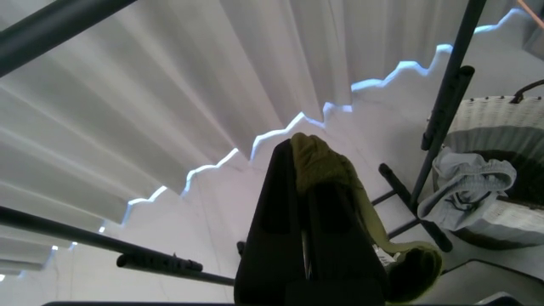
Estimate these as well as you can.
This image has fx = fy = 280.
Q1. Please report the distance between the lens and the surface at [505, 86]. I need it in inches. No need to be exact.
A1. 48 in

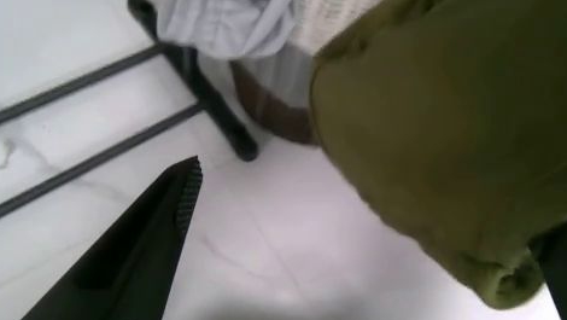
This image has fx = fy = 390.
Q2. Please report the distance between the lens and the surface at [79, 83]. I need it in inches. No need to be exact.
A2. 29 in

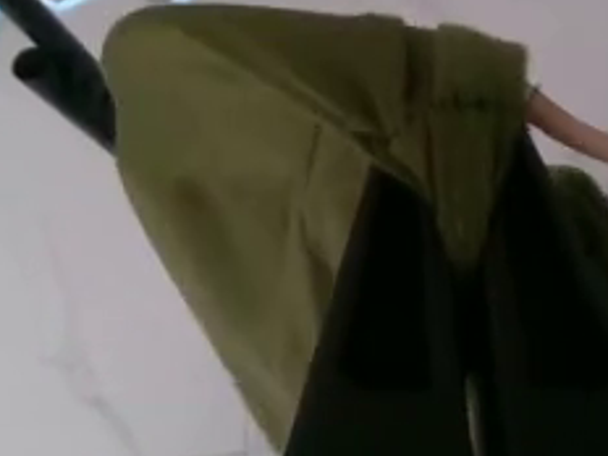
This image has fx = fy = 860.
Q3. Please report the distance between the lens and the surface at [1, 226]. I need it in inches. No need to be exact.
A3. 56 in

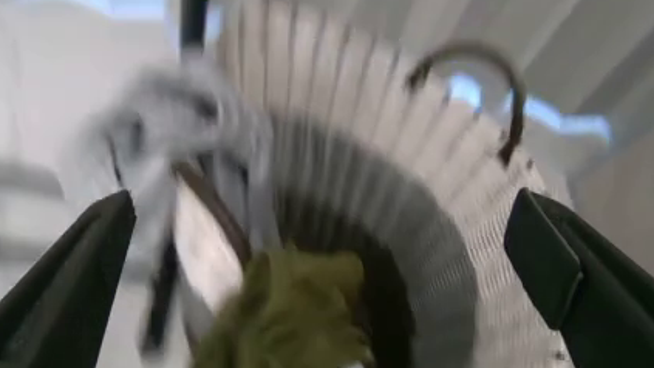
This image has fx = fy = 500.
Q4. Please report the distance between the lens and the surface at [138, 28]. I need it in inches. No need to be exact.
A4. 47 in

